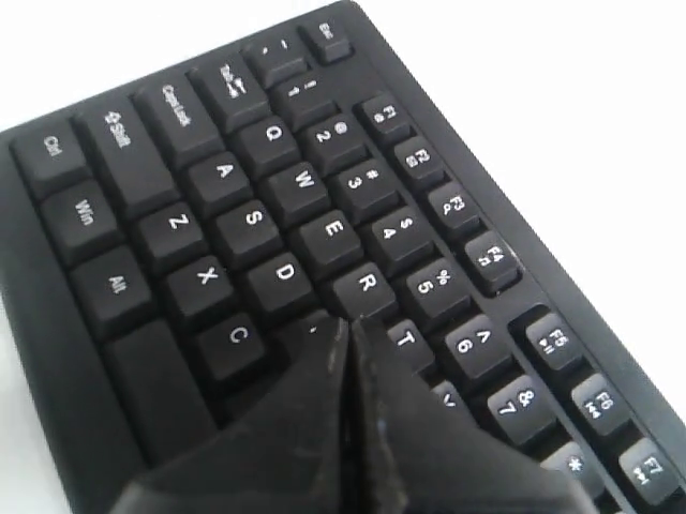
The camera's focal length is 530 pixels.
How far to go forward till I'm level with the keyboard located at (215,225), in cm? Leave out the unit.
4.3

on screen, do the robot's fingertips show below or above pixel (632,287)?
below

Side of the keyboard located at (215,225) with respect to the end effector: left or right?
left

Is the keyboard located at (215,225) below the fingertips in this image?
no

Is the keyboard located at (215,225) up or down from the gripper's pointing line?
up

